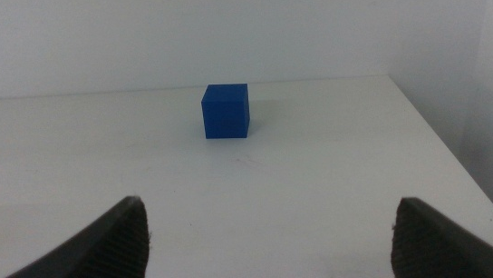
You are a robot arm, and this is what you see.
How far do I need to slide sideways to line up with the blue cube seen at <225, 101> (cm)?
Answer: 3.5 cm left.
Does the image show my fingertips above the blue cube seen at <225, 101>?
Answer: No.
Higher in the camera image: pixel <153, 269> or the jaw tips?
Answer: The jaw tips.
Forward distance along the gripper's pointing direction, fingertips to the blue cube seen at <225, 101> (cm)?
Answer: 34.4 cm.
